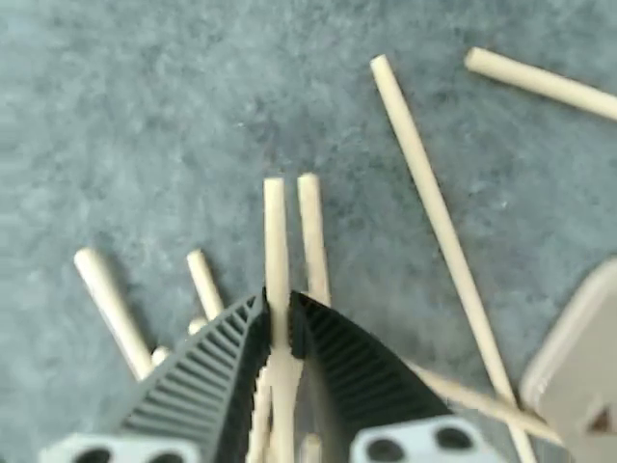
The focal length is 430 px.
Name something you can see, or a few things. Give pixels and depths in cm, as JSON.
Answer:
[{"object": "chopstick", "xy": [275, 227], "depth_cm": 12.8}]

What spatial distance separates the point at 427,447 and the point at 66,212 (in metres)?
0.113

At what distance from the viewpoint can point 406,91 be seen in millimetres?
123

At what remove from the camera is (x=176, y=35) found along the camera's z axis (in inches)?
4.47

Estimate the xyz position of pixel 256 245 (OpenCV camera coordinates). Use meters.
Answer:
(-0.016, 0.004, 0.135)

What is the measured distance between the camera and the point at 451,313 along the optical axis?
0.149m

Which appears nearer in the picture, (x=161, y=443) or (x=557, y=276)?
(x=161, y=443)

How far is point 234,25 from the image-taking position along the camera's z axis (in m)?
0.114

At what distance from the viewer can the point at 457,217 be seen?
138 millimetres

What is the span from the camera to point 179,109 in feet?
0.393

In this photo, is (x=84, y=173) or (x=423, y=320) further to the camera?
(x=423, y=320)

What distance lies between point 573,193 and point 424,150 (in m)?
0.051

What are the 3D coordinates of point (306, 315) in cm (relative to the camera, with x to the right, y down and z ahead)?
(0.0, 2.2, 11.6)

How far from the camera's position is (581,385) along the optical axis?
5.59 inches

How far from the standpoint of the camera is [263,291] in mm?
123

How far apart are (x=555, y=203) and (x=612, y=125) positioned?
0.090 ft

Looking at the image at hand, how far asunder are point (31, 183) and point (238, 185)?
0.058 meters

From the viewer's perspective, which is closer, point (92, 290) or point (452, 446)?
point (452, 446)
